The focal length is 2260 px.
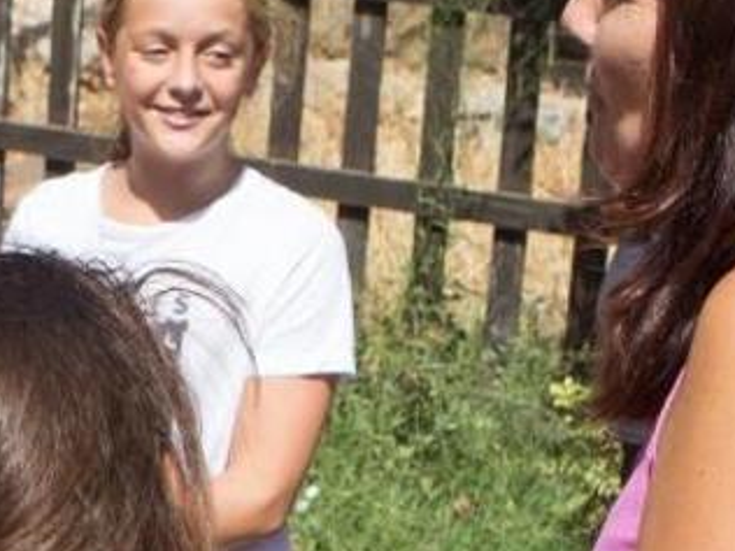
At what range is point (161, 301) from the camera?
114 inches

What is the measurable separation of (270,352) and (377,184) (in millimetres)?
3291

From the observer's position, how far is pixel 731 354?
1589 millimetres

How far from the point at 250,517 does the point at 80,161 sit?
149 inches

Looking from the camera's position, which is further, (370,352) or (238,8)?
(370,352)

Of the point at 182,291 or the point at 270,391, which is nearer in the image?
the point at 182,291

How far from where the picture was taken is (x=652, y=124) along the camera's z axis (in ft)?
5.69

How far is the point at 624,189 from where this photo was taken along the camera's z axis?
5.84ft

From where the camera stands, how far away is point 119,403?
165 cm

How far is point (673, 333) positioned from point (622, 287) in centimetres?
9

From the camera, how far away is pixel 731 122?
169cm

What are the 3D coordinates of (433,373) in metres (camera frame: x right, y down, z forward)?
(0.18, 0.26, 5.98)

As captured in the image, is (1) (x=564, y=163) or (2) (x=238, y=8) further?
(1) (x=564, y=163)

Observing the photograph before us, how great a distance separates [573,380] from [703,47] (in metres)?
4.29

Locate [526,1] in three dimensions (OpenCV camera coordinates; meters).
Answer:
(0.45, -0.77, 6.28)

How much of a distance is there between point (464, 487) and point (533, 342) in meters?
0.67

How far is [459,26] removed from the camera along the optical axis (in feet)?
20.5

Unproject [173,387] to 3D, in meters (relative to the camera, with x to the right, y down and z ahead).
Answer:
(-0.15, 0.09, 1.73)

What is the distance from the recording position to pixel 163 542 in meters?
1.65

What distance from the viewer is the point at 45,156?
268 inches

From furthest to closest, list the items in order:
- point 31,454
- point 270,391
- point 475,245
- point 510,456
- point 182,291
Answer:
point 475,245 > point 510,456 > point 270,391 > point 182,291 > point 31,454

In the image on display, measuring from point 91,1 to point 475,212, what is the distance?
531 cm

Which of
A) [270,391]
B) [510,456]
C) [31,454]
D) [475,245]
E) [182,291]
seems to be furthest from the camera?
[475,245]
